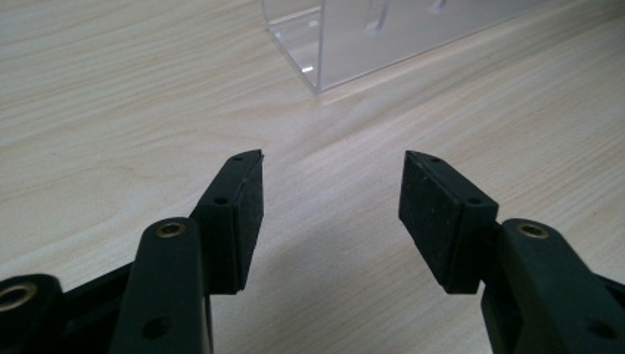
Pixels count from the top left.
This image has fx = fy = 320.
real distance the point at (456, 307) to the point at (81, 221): 158 millimeters
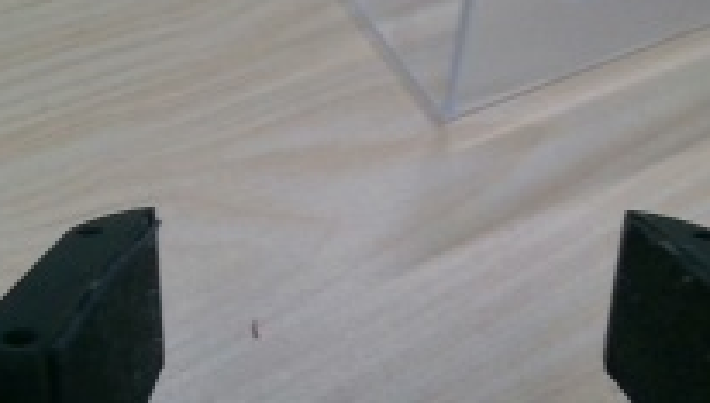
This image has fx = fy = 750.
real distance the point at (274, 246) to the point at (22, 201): 59 millimeters
